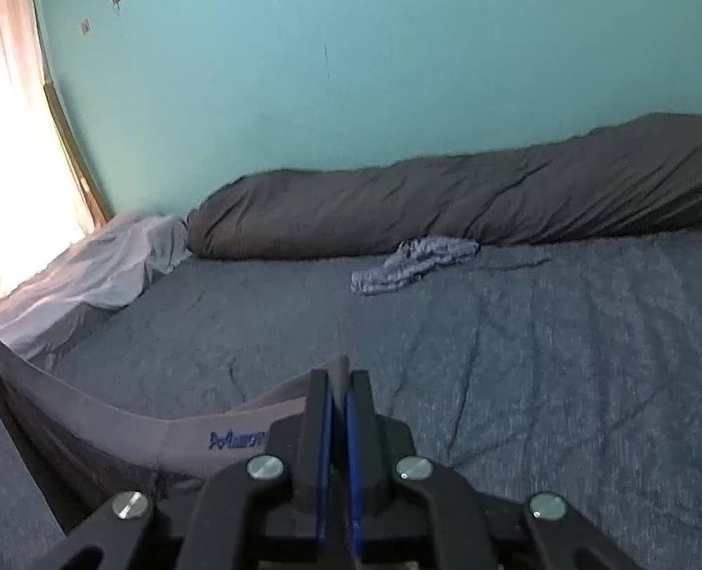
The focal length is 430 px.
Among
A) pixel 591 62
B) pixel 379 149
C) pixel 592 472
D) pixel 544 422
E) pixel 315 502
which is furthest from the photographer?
pixel 379 149

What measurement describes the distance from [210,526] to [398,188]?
3.685 ft

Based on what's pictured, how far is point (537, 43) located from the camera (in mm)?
1035

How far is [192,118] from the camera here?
159.4 centimetres

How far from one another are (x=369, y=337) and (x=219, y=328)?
40.8 cm

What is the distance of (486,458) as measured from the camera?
518mm

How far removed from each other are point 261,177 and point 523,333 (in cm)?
103.5

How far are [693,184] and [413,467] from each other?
1037 mm

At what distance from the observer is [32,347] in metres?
1.008

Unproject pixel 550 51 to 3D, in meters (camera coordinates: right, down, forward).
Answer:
(0.585, -0.672, 1.031)

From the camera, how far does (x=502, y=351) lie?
0.700 m

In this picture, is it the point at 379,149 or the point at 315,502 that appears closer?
the point at 315,502

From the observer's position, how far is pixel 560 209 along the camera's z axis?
3.020 ft

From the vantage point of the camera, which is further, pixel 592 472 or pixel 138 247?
pixel 138 247

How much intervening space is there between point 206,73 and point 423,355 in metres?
1.370

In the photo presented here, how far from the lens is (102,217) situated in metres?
2.045

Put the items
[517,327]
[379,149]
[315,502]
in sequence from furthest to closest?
[379,149]
[517,327]
[315,502]

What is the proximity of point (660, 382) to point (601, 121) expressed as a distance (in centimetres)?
88.7

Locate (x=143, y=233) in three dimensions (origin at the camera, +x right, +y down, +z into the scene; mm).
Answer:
(-823, -203, 1574)

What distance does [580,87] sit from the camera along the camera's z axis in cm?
104.7

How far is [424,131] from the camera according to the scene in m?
1.301

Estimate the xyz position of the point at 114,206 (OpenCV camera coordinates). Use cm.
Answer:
(-126.4, -42.0, 204.8)

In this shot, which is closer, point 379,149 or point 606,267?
point 606,267
